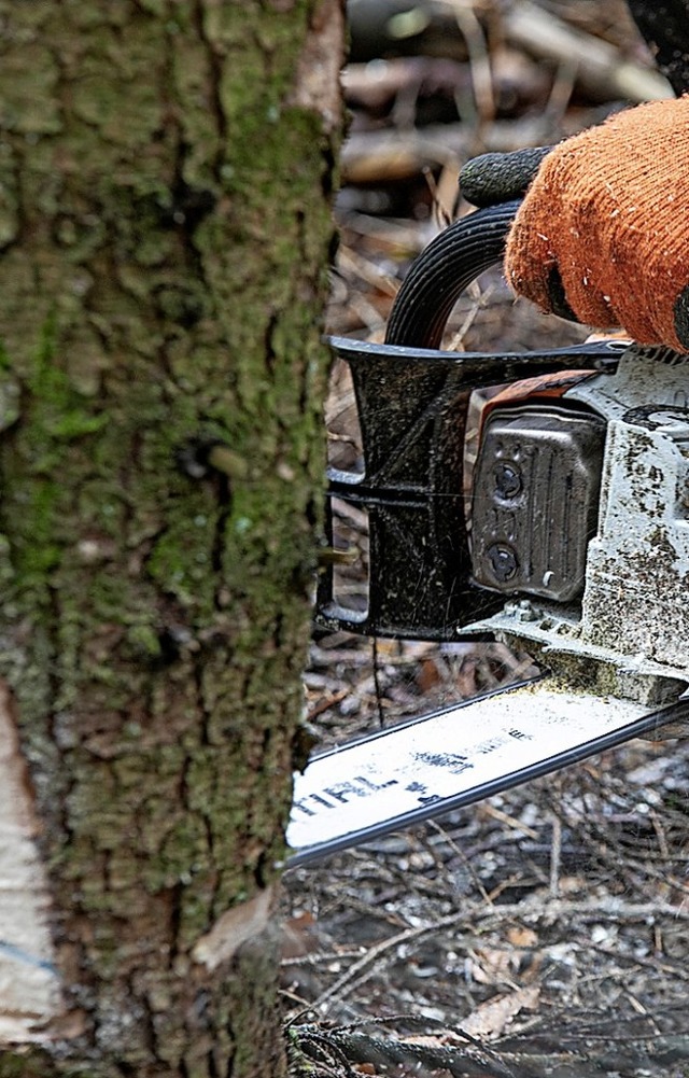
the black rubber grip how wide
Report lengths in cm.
2.7 cm
